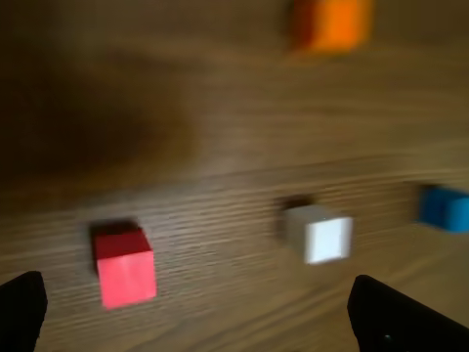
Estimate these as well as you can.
Operator: To push the small blue cube located at (452, 207) toward the gripper, which side of it should your hand go on, left or right, as seen from the camera?
(A) left
(B) right
Robot: (B) right
Operator: From the point of view of a person staring straight into this camera, is the small pink-red cube located at (124, 266) toward their left or right?
(A) left
(B) right
Robot: (B) right
Operator: After rotating the image 180 degrees, does the small white cube located at (319, 233) appear to the left of the small blue cube located at (452, 207)?
(A) no
(B) yes
Robot: (A) no
Operator: Moving the small white cube located at (319, 233) away from the photo's centre by pulling: which side is the puller on, right or left?
(A) right
(B) left
Robot: (A) right
Operator: If the small pink-red cube located at (124, 266) is nudged a bit to the left in the camera view, does the horizontal gap between it and the small orange cube located at (332, 22) shrink?
(A) yes
(B) no
Robot: (B) no
Operator: To push the small orange cube located at (332, 22) off the farther of the photo's left and right edges, which side of it do I poke, right or left?
(A) right
(B) left
Robot: (A) right
